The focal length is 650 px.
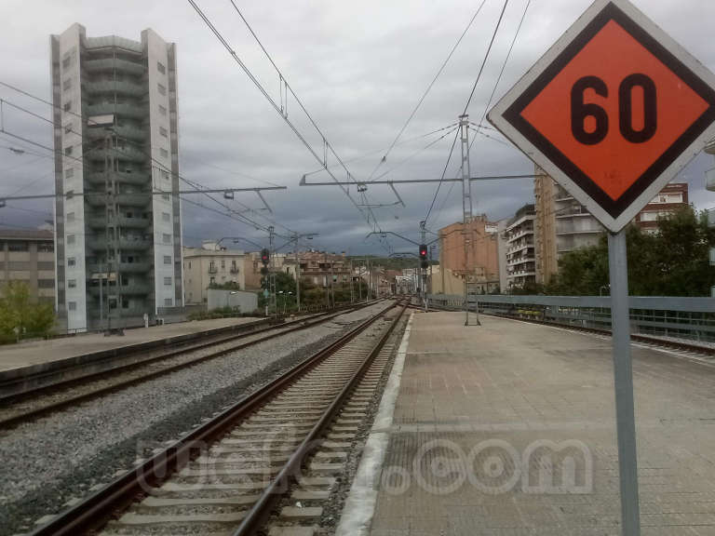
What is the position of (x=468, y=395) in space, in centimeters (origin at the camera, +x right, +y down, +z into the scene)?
(171, 195, 991)

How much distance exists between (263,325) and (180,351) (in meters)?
17.8

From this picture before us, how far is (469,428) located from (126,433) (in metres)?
4.63

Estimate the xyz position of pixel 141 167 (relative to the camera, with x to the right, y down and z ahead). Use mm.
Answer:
(-20200, -9427, 60250)

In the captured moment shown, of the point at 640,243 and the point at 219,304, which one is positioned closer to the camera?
the point at 640,243

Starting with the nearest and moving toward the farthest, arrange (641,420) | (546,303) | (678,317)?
(641,420) → (678,317) → (546,303)

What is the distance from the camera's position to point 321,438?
773 cm

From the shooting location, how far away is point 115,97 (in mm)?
57156

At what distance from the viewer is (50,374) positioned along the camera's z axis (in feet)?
53.2

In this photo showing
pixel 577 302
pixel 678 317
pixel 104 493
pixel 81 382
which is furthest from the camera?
pixel 577 302

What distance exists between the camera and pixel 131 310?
59.0 m

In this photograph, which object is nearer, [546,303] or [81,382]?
[81,382]

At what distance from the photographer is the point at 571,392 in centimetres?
980

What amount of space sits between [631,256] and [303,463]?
3409 centimetres

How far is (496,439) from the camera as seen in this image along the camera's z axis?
6855mm

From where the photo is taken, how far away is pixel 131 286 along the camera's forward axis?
58.6 metres

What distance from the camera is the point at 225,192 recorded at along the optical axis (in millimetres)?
24156

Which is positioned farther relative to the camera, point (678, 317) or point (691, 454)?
point (678, 317)

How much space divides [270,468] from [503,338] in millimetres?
15327

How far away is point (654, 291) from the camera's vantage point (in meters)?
35.4

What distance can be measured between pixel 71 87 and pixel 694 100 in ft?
205

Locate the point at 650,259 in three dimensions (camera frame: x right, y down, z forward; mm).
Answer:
(16086, -486, 35469)

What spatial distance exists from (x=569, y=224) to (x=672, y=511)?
78378mm
